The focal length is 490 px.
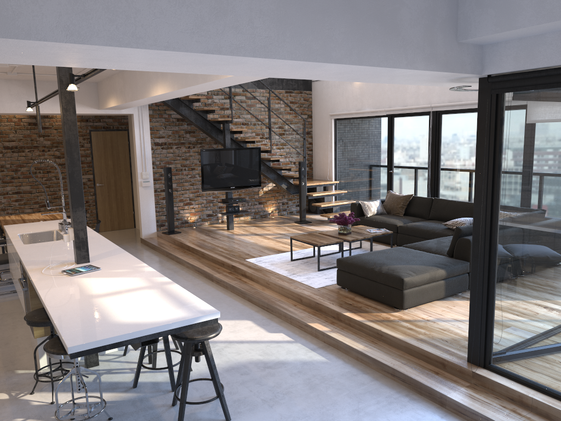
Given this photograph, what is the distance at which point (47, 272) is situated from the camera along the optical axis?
147 inches

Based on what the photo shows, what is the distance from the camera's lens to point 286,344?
4.49 meters

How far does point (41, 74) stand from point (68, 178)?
399 cm

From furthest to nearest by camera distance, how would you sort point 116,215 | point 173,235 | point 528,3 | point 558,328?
point 116,215 → point 173,235 → point 558,328 → point 528,3

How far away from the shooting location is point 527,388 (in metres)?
3.22

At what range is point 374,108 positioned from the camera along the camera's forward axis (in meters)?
9.11

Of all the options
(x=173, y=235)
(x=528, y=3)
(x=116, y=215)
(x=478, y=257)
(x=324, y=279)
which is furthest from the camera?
(x=116, y=215)

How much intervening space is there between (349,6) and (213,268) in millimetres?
4846

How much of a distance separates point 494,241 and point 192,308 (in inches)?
82.5

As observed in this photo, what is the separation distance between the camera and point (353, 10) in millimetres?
2501

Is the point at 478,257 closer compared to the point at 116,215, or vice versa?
the point at 478,257

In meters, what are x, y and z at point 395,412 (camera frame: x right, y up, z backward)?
(0.79, -1.34, -3.35)

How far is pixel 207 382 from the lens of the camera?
3816 mm

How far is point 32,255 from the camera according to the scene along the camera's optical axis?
14.1ft

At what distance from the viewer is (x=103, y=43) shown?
1.87 meters

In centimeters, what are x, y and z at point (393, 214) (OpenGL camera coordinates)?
(186, 6, -800)

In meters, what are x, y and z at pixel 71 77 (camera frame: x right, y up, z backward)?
(-1.39, 0.93, -3.23)

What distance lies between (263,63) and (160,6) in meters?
0.60

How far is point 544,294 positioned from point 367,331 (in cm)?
165

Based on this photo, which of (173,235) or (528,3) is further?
(173,235)

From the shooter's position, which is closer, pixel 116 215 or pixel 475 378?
pixel 475 378

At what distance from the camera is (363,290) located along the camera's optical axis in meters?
5.07

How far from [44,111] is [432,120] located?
6339 millimetres
